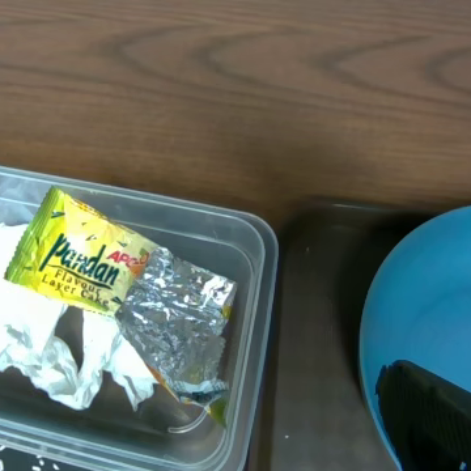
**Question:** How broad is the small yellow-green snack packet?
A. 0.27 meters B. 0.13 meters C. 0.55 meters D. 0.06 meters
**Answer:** D

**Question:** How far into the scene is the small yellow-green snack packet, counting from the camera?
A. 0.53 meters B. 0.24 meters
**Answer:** B

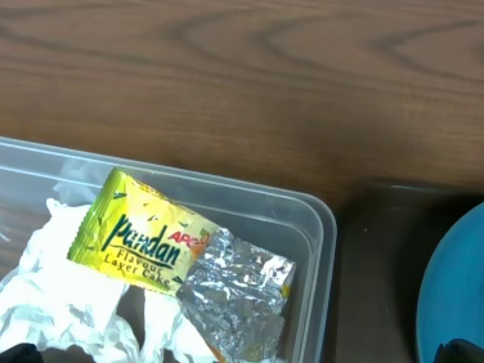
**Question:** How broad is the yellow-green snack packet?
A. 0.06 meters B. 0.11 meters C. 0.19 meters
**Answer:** A

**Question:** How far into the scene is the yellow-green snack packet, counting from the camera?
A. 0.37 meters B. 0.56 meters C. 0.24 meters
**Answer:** C

